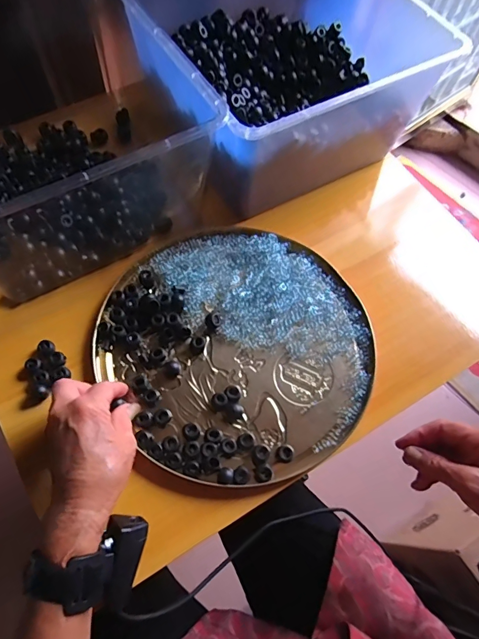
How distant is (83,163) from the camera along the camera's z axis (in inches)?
20.78

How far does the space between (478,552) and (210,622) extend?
1.261ft

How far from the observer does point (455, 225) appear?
564 millimetres

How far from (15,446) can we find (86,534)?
0.16 m

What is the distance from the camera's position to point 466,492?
0.33m

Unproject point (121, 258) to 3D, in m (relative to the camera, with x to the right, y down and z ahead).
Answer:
(-0.140, -0.070, 0.476)

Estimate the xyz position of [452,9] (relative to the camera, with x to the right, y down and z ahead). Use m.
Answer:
(0.441, -0.636, 0.933)

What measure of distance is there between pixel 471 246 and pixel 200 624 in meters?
0.59

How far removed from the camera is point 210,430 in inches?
15.01

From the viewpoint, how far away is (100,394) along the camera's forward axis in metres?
0.33

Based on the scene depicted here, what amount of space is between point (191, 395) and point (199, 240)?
0.19m

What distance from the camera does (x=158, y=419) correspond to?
383 millimetres

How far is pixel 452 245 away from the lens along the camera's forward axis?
1.879ft

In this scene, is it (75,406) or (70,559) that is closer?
(70,559)

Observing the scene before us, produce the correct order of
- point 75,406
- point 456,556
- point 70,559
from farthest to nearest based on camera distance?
1. point 456,556
2. point 75,406
3. point 70,559

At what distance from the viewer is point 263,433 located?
0.40m

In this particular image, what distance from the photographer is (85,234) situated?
0.47 m

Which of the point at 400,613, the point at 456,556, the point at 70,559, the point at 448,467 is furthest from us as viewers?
the point at 456,556

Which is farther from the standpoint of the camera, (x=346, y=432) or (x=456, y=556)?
(x=456, y=556)

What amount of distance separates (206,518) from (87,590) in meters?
0.13

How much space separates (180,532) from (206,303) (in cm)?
24.1

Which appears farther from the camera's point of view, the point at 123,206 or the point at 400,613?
the point at 123,206

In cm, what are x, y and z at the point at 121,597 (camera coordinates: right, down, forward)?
(-9.8, 23.0, 30.1)
